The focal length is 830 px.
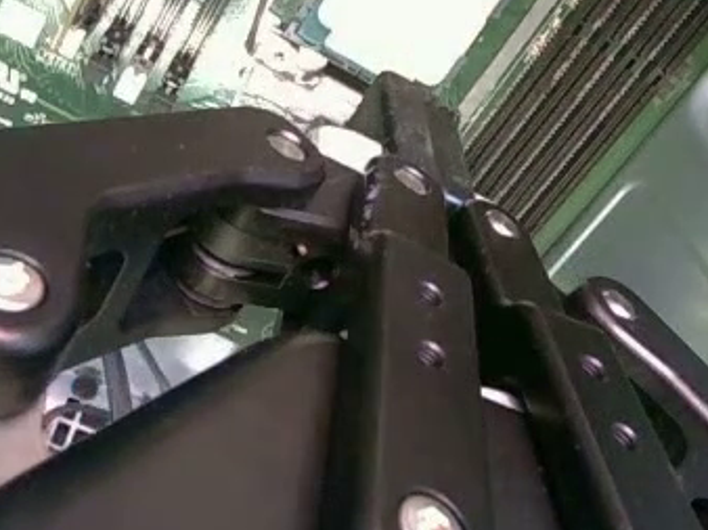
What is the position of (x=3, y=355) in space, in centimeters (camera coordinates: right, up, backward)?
(-2.7, -0.7, -6.5)

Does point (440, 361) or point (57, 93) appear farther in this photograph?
point (57, 93)

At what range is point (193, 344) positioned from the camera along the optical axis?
1.086 ft

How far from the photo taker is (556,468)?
87 mm

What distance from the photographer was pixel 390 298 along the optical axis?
89 mm

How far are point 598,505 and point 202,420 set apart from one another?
37mm

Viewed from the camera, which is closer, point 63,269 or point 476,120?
point 63,269

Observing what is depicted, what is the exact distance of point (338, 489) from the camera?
6.8 centimetres

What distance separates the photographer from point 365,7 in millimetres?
232

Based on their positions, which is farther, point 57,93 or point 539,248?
point 539,248

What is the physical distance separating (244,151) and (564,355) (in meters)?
0.047

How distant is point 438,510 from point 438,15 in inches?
7.50

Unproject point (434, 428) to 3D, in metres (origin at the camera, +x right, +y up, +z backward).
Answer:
(0.007, -0.014, -0.075)

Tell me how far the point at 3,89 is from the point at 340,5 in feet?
0.362

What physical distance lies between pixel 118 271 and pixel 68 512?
4.2cm

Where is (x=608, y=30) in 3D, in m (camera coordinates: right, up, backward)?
(0.076, 0.070, -0.241)

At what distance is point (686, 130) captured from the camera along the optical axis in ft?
0.827

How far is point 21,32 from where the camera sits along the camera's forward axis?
0.799 feet

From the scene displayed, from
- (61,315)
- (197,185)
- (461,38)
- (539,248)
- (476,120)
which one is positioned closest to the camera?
(61,315)

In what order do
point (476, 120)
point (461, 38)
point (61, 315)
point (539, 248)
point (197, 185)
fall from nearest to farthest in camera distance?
point (61, 315)
point (197, 185)
point (461, 38)
point (476, 120)
point (539, 248)

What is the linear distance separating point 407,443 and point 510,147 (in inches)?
8.07

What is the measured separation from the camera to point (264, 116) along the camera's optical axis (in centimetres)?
11.7

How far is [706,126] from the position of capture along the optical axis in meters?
0.247
